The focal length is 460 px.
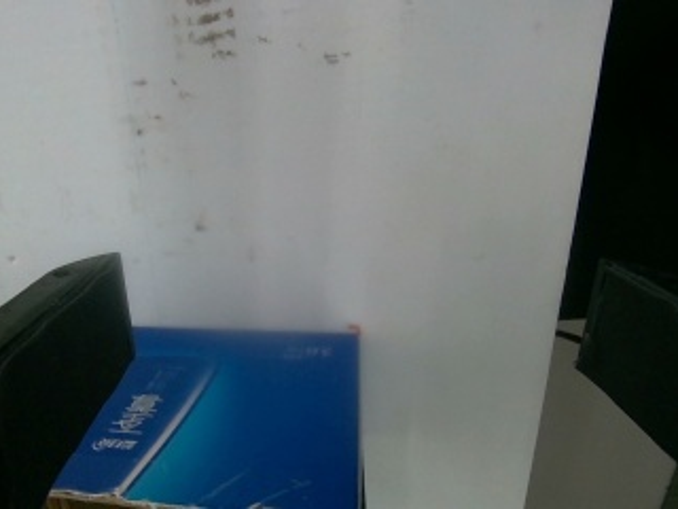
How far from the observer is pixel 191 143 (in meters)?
0.306

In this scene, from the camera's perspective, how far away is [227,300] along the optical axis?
1.124ft

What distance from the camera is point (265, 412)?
0.258 m

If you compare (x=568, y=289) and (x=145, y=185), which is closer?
(x=145, y=185)

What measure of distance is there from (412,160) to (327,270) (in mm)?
97

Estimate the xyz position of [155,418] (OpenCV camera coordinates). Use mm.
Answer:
(-102, 91, 247)

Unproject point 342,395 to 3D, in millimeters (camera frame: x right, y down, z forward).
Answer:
(1, 84, 276)

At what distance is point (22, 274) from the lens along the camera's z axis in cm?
34.1

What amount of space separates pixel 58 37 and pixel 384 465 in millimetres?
401

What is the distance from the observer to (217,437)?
0.774 feet

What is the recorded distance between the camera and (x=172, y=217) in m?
0.323

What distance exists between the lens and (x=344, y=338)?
0.341 m

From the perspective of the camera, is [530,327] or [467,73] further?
[530,327]

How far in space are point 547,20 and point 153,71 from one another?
0.245m

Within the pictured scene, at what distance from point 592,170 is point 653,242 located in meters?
0.078

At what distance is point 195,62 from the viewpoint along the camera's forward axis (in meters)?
0.289

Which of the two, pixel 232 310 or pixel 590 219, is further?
pixel 590 219
